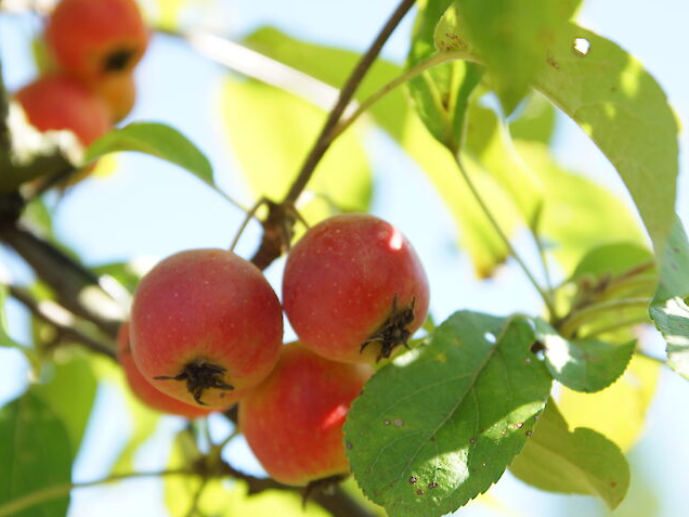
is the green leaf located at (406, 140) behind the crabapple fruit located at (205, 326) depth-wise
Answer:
Yep.
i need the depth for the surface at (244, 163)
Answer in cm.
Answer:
Roughly 41.0 centimetres.
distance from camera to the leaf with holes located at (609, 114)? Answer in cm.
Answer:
Roughly 25.6 centimetres.
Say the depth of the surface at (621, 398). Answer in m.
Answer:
Roughly 0.338 metres.
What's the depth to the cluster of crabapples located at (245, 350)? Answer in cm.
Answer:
Roughly 27.5 centimetres.
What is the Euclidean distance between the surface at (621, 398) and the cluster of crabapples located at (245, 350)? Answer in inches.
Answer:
Roughly 4.2 inches.
